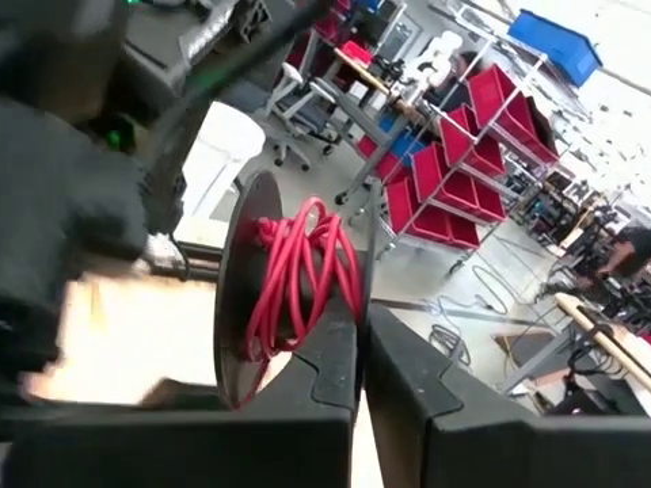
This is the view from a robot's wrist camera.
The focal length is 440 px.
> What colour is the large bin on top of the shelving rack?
The bin on top of the rack is blue.
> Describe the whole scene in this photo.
A robot gripper is in the foreground with a spool of cord, above a brightly lit surface. Behind it is a cluttered workshop or lab, tilted in the view, with a wheeled rack of bins, chairs, workbenches and cables on the floor.
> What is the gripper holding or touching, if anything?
The gripper is holding a spool by the edge of one of its discs.
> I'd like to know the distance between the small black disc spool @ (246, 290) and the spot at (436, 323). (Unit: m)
3.10 metres
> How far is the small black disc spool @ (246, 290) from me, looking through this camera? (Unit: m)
0.12 metres
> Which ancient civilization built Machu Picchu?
The Inca
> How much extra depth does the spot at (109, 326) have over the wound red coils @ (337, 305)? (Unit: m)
0.44 metres
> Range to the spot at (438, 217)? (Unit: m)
3.56 metres
